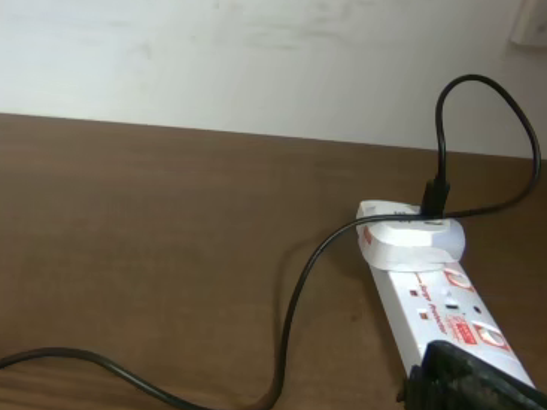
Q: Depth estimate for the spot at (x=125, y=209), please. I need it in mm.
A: 435
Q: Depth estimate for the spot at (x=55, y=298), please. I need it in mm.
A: 327
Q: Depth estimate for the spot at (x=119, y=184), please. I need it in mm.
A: 473
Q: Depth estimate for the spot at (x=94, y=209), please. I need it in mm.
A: 427
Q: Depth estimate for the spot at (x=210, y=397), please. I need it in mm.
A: 285
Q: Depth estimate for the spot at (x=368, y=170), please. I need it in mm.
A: 584
